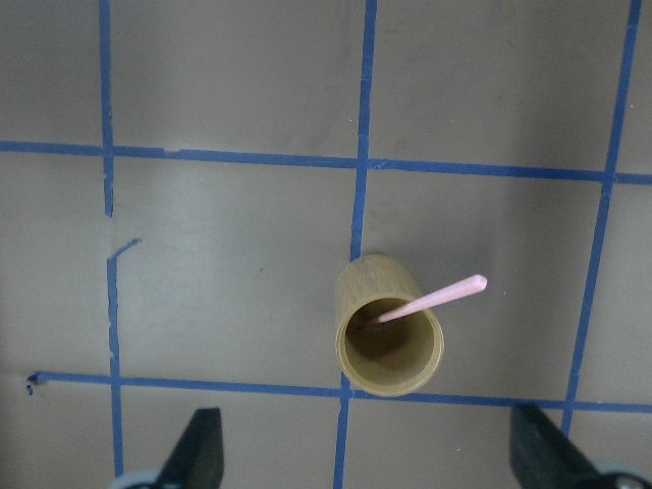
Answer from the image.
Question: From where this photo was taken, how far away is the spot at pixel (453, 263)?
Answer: Approximately 19 inches

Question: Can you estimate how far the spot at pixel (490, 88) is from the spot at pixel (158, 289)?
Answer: Approximately 15 inches

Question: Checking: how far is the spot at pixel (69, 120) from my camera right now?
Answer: Approximately 18 inches

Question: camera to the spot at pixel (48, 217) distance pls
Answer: Approximately 19 inches

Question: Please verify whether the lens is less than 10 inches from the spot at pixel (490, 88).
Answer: No

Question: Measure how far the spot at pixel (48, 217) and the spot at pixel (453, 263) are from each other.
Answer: Approximately 16 inches

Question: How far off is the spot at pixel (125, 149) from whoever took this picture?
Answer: Approximately 18 inches

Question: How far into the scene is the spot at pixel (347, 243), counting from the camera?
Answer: Approximately 19 inches

